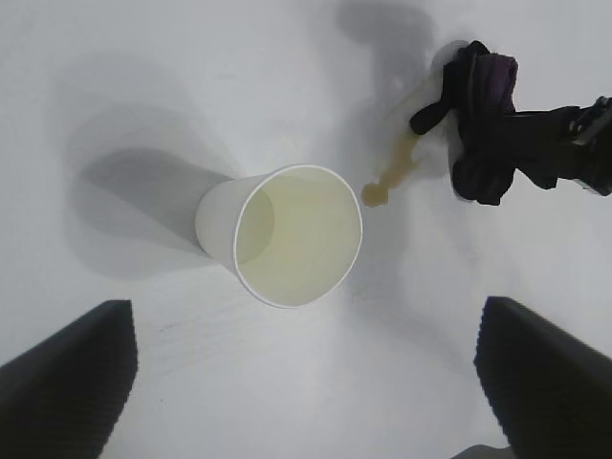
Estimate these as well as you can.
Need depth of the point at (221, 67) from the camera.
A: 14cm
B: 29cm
B
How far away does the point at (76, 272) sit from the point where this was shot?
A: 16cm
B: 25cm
B
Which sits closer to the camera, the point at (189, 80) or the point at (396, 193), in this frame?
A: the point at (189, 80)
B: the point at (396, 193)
A
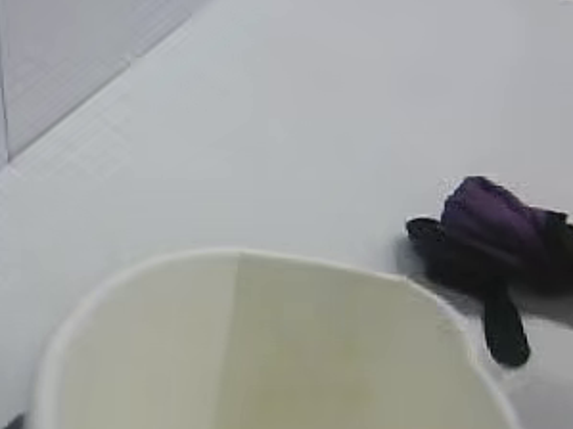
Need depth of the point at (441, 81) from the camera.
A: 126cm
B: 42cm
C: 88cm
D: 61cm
D
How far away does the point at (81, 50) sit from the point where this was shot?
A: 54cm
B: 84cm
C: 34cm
A
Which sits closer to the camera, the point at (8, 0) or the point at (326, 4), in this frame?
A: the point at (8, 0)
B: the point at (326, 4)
A
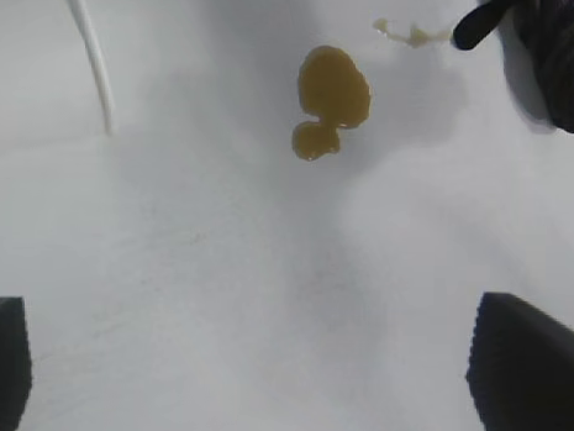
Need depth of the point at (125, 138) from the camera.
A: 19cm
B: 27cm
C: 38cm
B
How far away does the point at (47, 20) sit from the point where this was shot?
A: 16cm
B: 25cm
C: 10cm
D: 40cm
B
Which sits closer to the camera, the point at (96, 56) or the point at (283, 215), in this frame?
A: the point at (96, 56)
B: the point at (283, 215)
A
